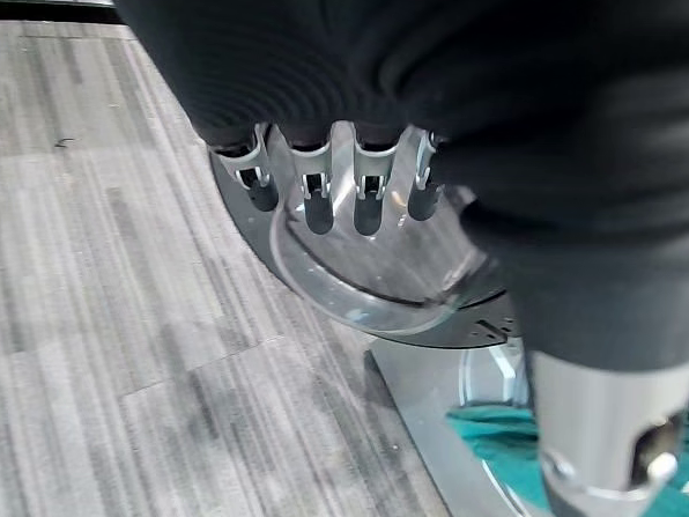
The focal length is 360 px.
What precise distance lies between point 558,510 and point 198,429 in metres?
0.610

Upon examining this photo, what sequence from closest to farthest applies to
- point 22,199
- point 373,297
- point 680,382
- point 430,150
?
point 680,382
point 430,150
point 373,297
point 22,199

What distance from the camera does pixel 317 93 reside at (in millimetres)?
73

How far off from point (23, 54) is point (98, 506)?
3.053 ft

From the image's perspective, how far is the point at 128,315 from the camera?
63.3cm

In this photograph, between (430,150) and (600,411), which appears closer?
(600,411)

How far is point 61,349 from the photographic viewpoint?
0.570 meters

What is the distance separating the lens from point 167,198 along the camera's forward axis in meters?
0.779

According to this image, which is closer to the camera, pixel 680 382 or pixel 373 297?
pixel 680 382

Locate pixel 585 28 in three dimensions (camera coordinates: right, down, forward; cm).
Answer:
(2.6, -2.5, 4.1)

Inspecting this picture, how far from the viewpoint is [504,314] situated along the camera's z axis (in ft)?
1.398

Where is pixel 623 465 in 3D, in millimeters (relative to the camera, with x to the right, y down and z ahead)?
(58, 43, 72)

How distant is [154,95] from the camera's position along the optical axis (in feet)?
2.948

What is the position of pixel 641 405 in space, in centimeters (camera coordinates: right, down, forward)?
(5.3, 2.6, 6.3)

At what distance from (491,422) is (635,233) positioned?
55.8 centimetres

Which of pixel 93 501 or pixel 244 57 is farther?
pixel 93 501

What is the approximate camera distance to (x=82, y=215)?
69.3 cm

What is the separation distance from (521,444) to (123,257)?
73.6cm

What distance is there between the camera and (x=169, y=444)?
0.555 meters

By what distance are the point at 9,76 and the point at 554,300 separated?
1.102m

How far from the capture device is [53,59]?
840 mm

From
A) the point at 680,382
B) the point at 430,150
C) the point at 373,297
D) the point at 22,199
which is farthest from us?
the point at 22,199

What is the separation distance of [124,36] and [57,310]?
740 millimetres
